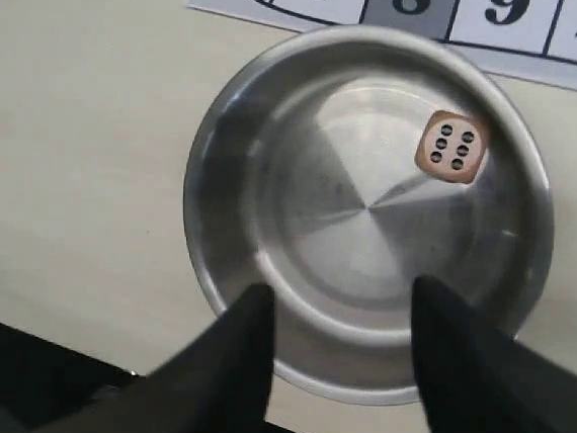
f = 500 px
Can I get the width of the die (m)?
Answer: 0.029
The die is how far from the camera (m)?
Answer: 0.228
